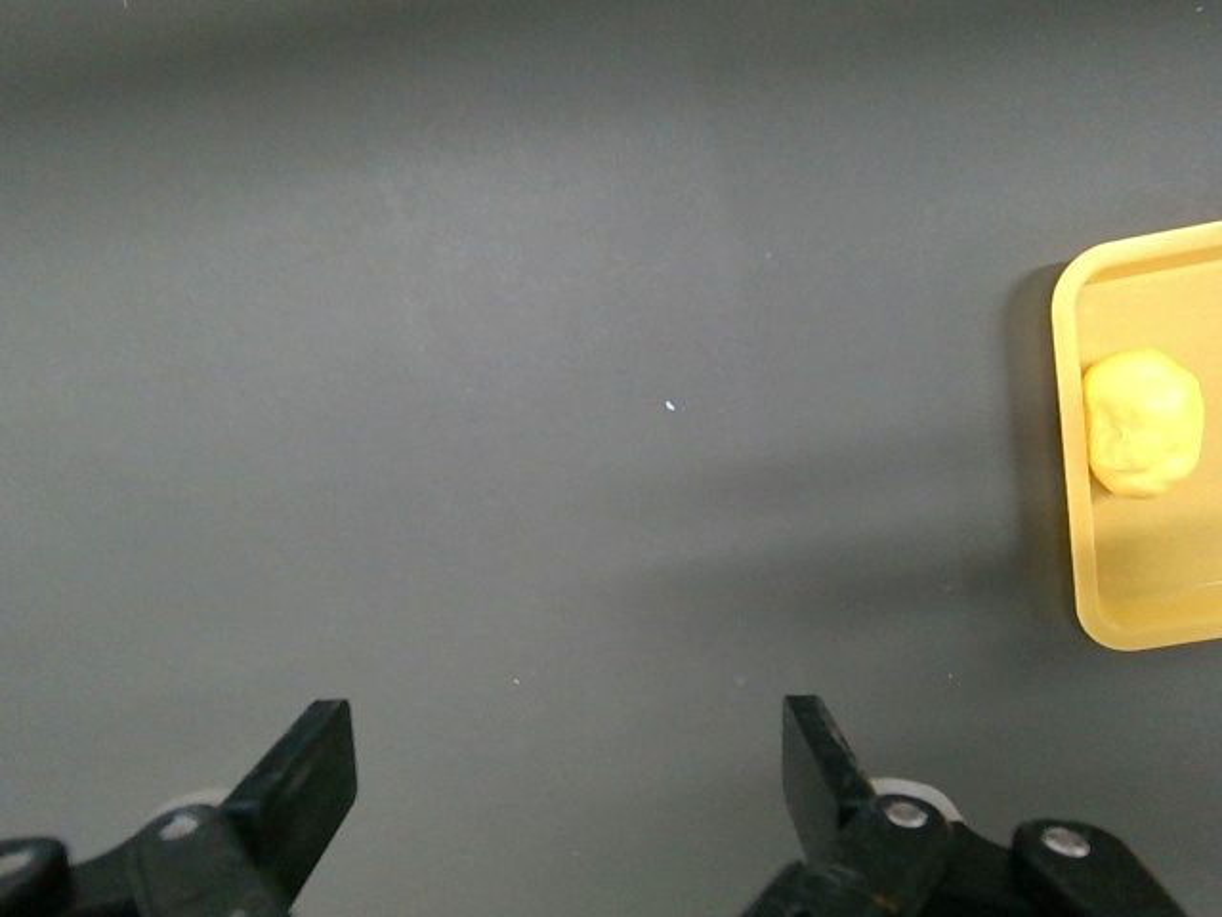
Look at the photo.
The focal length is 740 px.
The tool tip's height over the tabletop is 13 inches.
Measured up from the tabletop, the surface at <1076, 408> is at 1 inch.
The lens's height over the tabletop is 19 inches.
